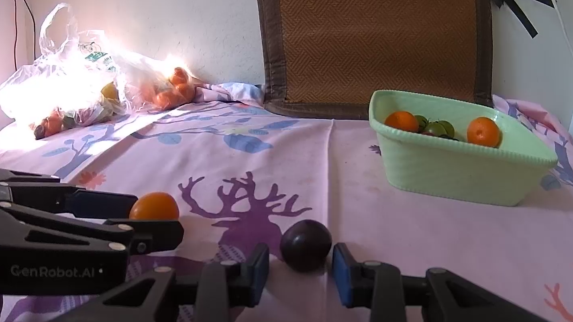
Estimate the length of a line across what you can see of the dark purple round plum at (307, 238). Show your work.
Actual size ≈ 2.9 cm
Edges: (295, 271), (314, 220)
Apparent size = √((314 - 295)² + (271 - 220)²) = 54 px
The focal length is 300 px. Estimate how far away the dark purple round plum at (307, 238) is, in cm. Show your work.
Depth = focal length × actual size / apparent size = 300 × 2.9 / 54 = 16.1 cm
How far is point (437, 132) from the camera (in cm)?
28.7
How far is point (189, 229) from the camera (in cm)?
18.6
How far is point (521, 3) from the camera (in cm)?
34.6
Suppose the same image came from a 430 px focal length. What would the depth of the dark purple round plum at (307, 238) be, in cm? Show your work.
Depth = focal length × actual size / apparent size = 430 × 2.9 / 54 = 23.1 cm
